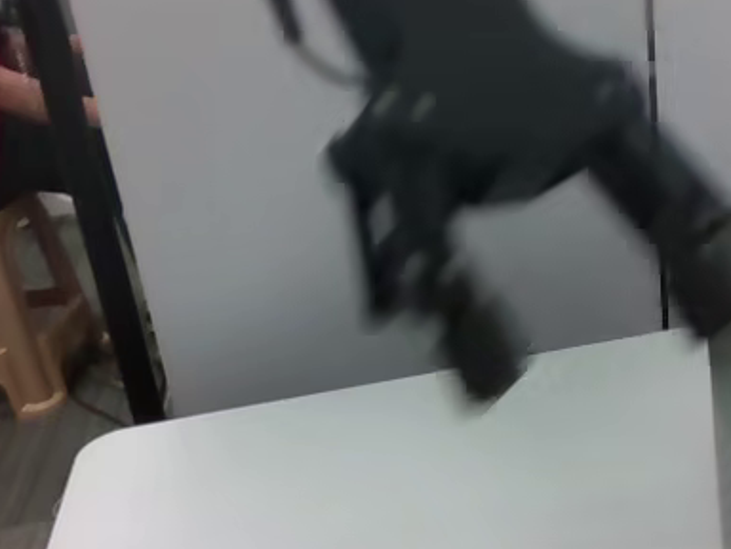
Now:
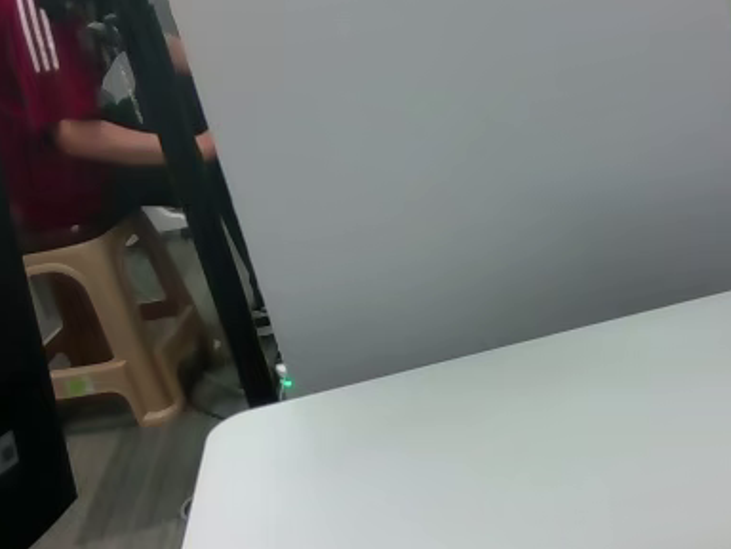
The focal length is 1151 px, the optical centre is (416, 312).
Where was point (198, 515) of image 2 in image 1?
[59, 543]
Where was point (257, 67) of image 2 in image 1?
[158, 71]
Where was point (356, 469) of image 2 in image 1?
[232, 503]
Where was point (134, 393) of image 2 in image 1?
[13, 383]
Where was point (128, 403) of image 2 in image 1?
[6, 392]
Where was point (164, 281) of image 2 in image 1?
[53, 267]
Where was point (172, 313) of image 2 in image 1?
[59, 302]
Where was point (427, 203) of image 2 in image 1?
[327, 224]
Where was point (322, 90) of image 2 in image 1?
[225, 100]
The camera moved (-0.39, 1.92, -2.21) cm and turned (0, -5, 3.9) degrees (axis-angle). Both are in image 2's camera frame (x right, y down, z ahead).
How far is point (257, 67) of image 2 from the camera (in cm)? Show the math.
Match in image 1: (158, 71)
Lens distortion: small
With the camera's turn undone = (158, 71) rotated by (0, 5, -3.9) degrees = (246, 89)
Shift in y = 89 - 67 = 22 px
Pixels from centre = 89 - 312 = -223 px
Depth = (focal length × move down - pixels from centre × move ahead) / shift = (1151 × 1.92 - (-223) × (-2.21)) / 22 = (2209.92 - 492.83) / 22 = 1717.09 / 22 = 78.0 cm
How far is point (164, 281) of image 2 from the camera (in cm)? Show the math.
Match in image 1: (53, 267)
Lens distortion: small
With the camera's turn undone = (53, 267) rotated by (0, 5, -3.9) degrees = (159, 289)
Shift in y = 289 - 281 = 8 px, too small to triangulate
Estimated depth ≈ 268.8 cm
